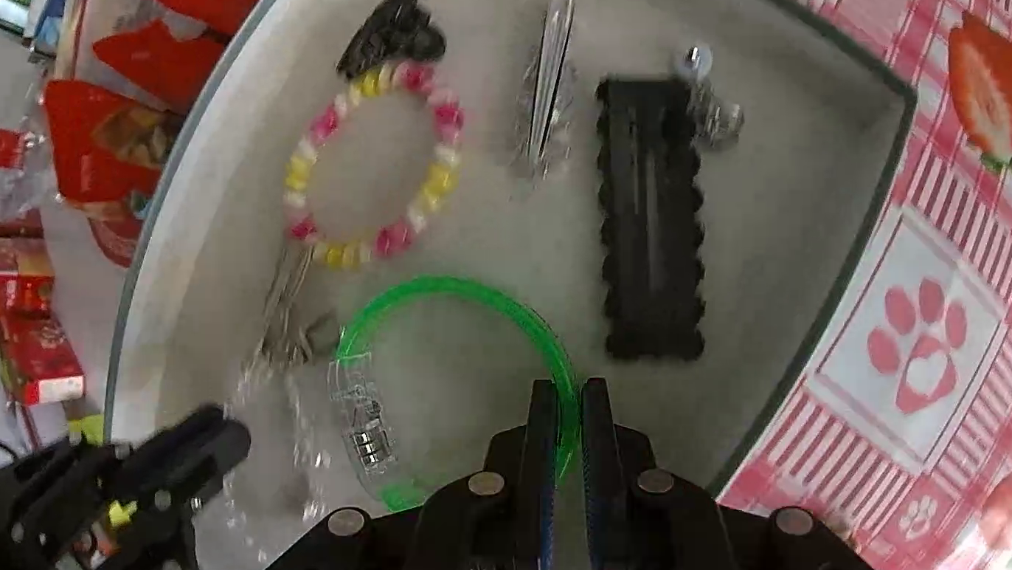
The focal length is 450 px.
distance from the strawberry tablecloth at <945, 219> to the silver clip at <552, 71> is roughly 14.4 centimetres
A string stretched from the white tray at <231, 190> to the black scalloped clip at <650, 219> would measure 16.6 centimetres.
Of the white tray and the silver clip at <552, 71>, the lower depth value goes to the silver clip.
